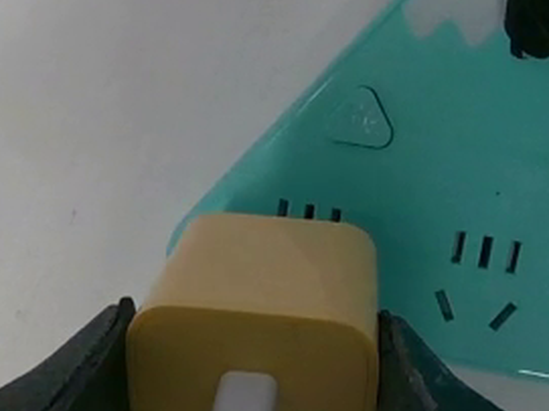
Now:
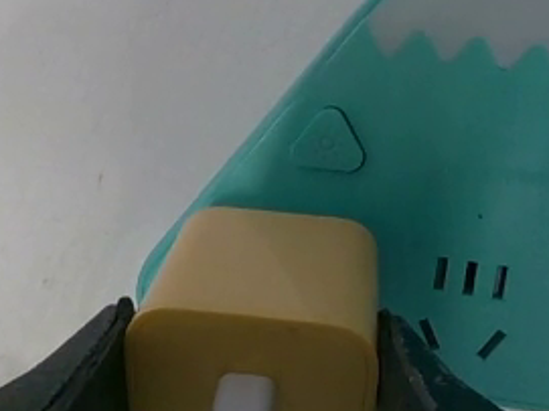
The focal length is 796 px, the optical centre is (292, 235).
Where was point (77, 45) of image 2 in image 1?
[54, 89]
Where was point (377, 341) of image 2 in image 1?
on the gripper
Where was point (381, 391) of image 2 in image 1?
on the gripper
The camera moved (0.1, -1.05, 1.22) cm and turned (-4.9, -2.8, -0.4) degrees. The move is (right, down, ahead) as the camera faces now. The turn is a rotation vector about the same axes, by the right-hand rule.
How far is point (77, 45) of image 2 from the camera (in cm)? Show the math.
Same point in image 1: (54, 89)
Lens distortion: small
With the camera's turn undone = (54, 89) rotated by (4.9, 2.8, 0.4) degrees = (93, 18)
Disparity in y = 18 - 45 = -27 px
Pixels from centre = 18 - 235 = -217 px
Depth = (focal length * move down - pixels from centre * move ahead) / disparity = (796 * (-1.05) - (-217) * 1.22) / (-27) = (-835.8 - (-264.74)) / (-27) = -571.06 / (-27) = 21.2 cm
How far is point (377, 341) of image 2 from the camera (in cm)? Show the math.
Same point in image 1: it moves with the camera, so can't triangulate
Depth by eye: about 13.2 cm
